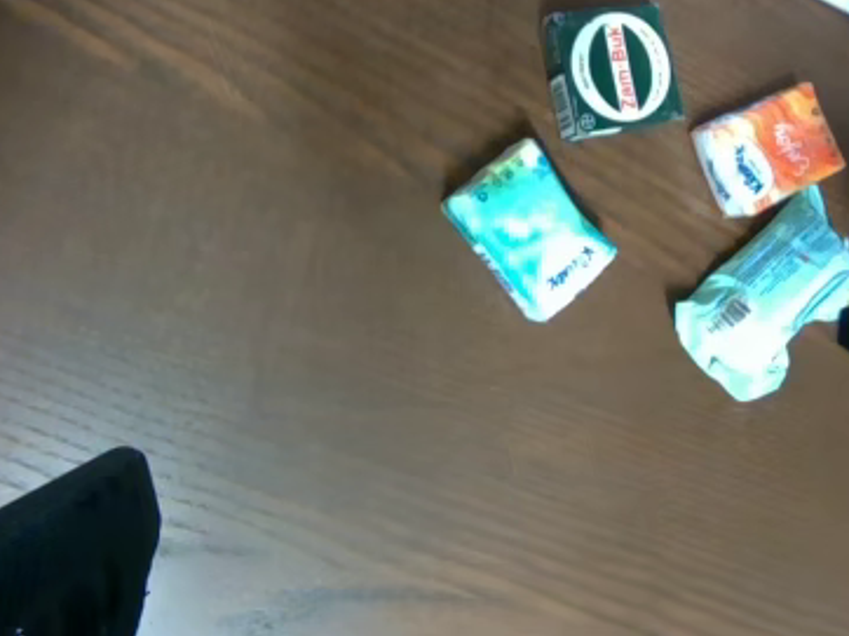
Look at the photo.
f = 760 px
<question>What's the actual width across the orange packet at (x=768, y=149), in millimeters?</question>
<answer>52 millimeters</answer>
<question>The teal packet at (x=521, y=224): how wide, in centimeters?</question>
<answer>5.0 centimeters</answer>
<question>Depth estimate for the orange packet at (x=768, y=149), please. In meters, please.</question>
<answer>0.411 meters</answer>
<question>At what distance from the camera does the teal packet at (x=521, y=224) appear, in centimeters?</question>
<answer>35.5 centimeters</answer>
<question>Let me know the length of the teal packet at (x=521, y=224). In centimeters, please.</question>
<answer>7.6 centimeters</answer>
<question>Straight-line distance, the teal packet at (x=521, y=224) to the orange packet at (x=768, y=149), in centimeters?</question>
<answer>15.0 centimeters</answer>
